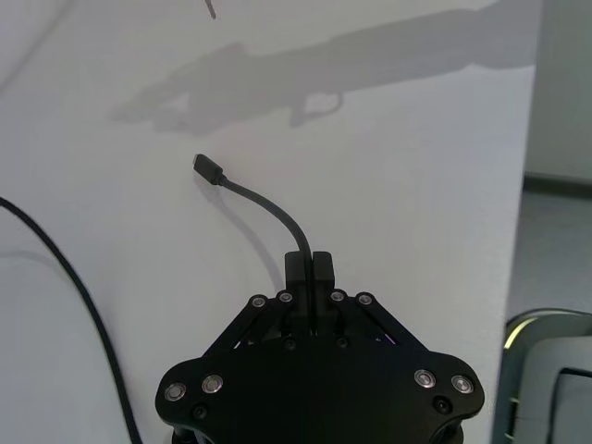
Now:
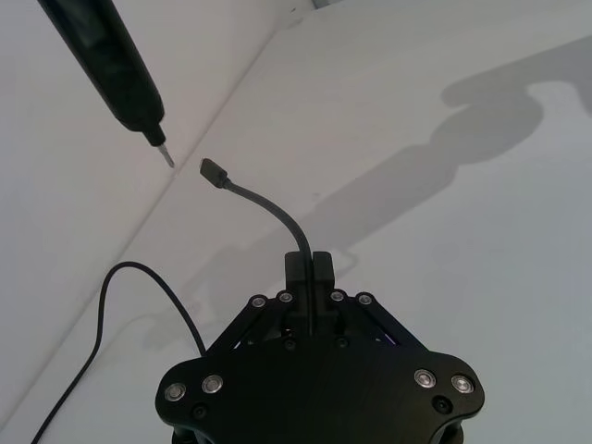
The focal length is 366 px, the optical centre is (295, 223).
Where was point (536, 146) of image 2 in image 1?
[430, 86]
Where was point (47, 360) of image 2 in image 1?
out of view
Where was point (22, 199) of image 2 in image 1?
out of view
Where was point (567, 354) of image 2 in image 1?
[444, 301]
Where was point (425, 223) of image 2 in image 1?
[314, 161]
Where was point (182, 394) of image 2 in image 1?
on the gripper
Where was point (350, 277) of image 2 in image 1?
[225, 220]
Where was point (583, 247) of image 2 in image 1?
[465, 193]
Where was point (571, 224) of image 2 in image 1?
[456, 169]
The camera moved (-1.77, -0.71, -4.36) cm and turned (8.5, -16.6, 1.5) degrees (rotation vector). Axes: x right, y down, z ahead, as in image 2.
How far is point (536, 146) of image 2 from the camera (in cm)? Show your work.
In image 1: (430, 86)
Lens distortion: small
Corrected for the turn = (430, 86) rotated by (-8.5, 16.6, -1.5) degrees = (555, 123)
Parallax in y = 123 - 146 = -23 px
Pixels from centre = 123 - 223 = -100 px
Depth = (focal length * move down - pixels from centre * move ahead) / parallax = (366 * (-0.71) - (-100) * (-4.36)) / (-23) = (-259.86 - 436) / (-23) = -695.86 / (-23) = 30.3 cm
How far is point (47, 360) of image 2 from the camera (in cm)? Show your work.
In image 1: out of view, so can't triangulate
Depth by eye ~ 42.7 cm
